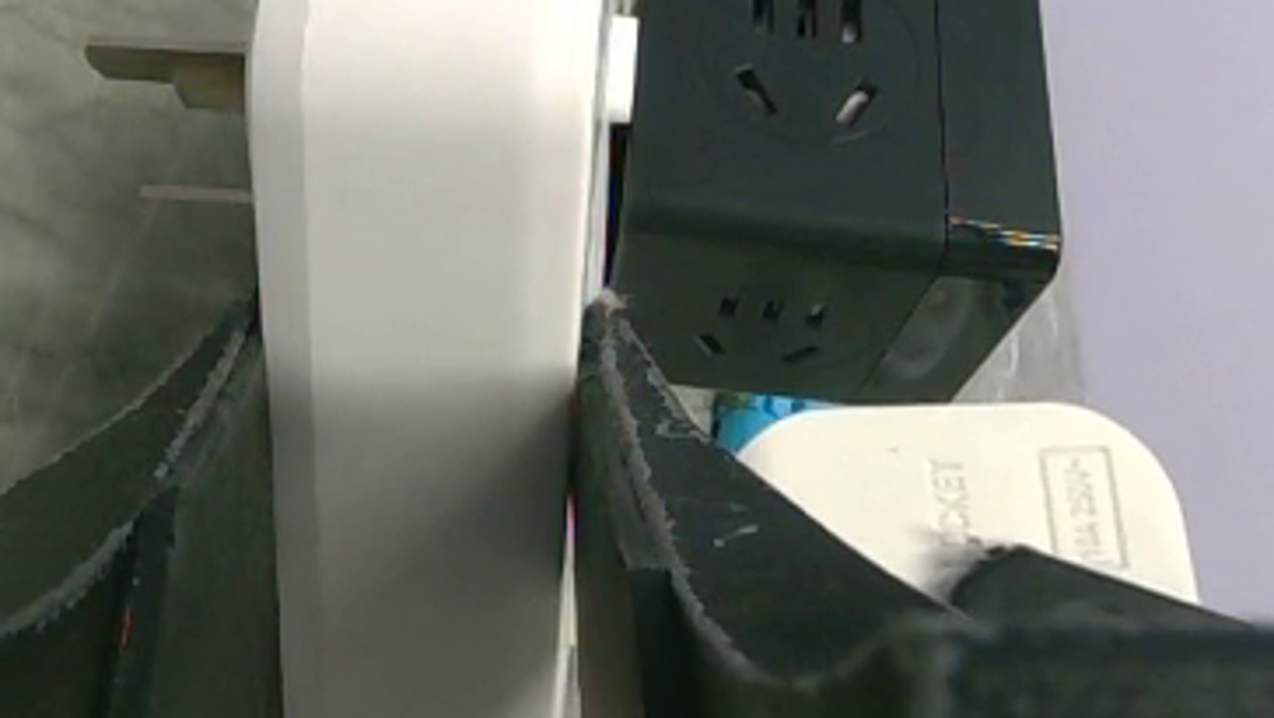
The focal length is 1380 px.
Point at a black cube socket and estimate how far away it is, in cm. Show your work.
Location: (841, 159)
Edges: (632, 137), (1054, 175)
Size in the image = sqrt((1054 - 632)^2 + (175 - 137)^2) = 424 px
True size ≈ 5.7 cm
Distance from the camera = focal length * true size / size in the image = 1380 * 5.7 / 424 = 18.6 cm
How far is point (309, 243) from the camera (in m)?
0.127
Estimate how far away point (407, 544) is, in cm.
8.4
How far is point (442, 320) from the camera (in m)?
0.130
